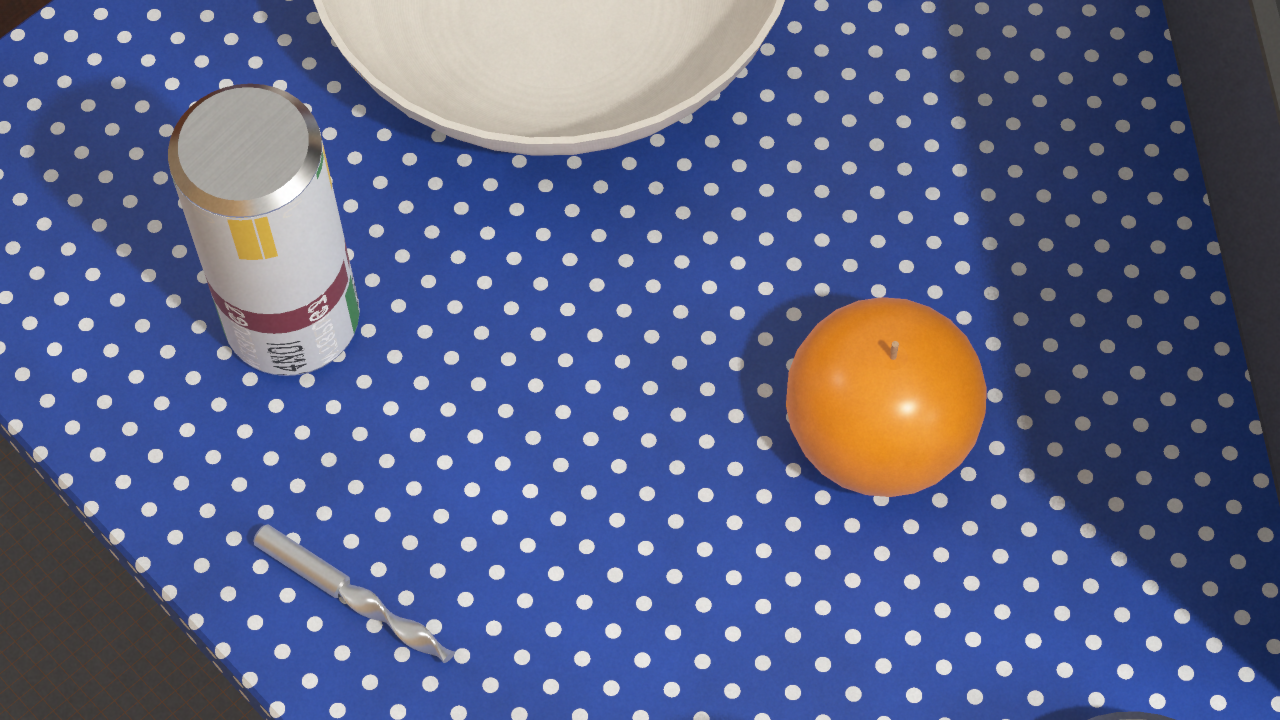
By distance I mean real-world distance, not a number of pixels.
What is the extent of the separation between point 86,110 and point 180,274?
0.087 meters

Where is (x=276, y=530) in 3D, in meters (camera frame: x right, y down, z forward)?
(-0.135, 0.063, 0.983)

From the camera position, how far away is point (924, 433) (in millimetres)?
943

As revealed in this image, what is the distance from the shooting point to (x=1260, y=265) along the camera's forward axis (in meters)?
0.919

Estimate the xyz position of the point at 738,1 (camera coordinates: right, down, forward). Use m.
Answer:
(0.040, -0.144, 1.066)

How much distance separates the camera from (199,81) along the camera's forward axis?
42.39 inches

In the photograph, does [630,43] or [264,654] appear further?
[630,43]

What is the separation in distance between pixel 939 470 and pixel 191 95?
1.135 feet

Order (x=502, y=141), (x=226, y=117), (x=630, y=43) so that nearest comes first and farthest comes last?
(x=226, y=117) → (x=502, y=141) → (x=630, y=43)

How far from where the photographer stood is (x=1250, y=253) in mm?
942

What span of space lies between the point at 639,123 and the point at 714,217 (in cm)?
6.5

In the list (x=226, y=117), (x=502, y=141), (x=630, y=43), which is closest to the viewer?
(x=226, y=117)

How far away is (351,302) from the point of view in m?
1.004

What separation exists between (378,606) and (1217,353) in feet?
1.100

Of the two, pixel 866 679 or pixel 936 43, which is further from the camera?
pixel 936 43

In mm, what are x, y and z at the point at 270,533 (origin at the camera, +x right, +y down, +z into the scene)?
(-137, 64, 980)

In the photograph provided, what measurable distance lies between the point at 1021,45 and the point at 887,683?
0.281 m

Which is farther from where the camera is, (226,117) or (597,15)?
(597,15)

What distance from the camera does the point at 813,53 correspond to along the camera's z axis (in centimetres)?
108.0

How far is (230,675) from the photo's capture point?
97.8 centimetres

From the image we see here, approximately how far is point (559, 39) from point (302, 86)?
0.348 feet

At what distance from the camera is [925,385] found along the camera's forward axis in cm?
94.2

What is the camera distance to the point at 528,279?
3.399 ft
